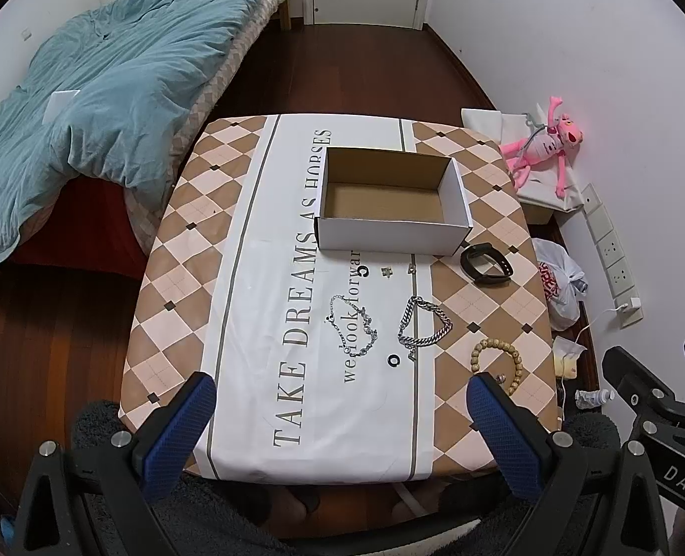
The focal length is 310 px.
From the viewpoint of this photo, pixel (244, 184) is 0.44 meters away.
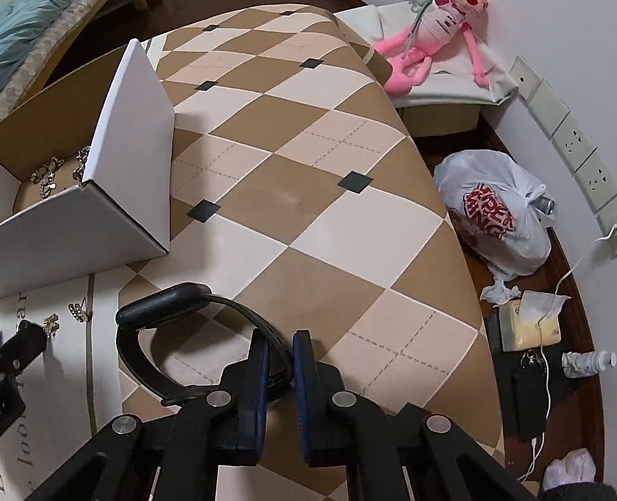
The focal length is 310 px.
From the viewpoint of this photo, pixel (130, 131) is 0.12 meters away.
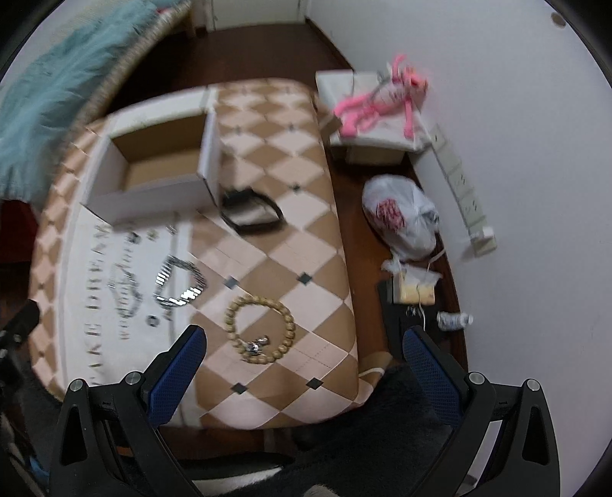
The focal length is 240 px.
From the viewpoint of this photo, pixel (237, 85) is 0.36 meters away.
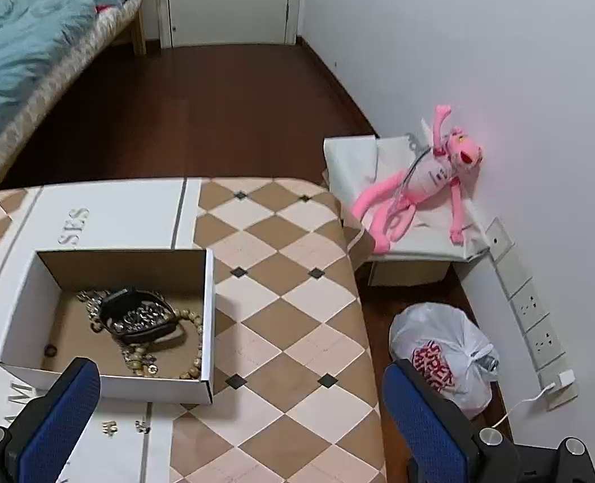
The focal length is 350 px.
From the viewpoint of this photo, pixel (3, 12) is 0.98 meters away.
